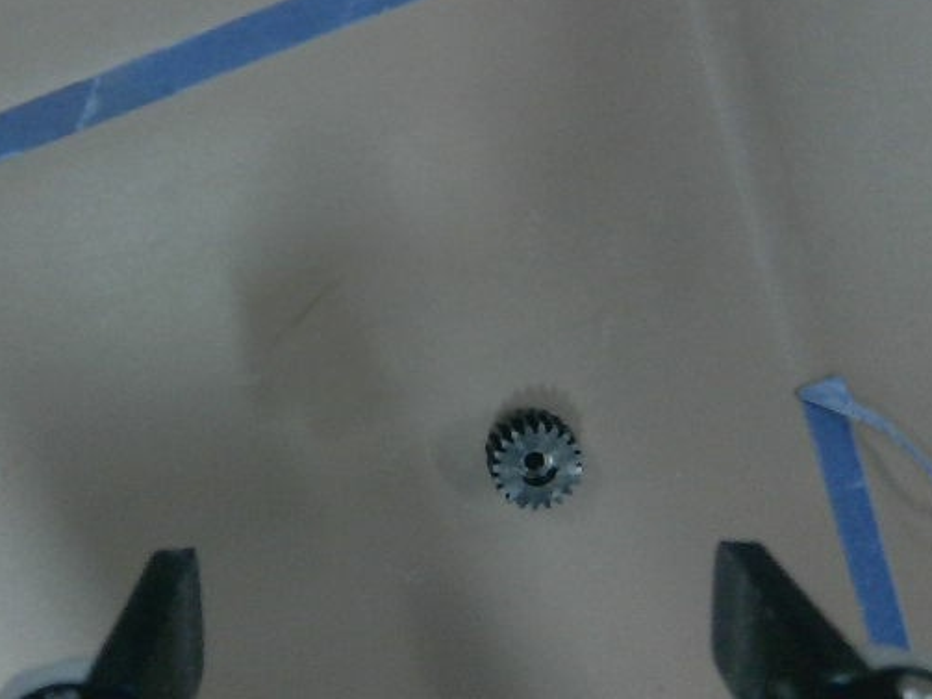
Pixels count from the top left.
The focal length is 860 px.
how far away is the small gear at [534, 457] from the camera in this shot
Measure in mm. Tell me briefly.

Roughly 210 mm from the viewpoint.

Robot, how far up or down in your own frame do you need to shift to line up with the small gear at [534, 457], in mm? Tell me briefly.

You need 3 mm up.

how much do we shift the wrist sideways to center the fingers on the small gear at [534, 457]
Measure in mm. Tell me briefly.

For the small gear at [534, 457]: 24 mm to the right.

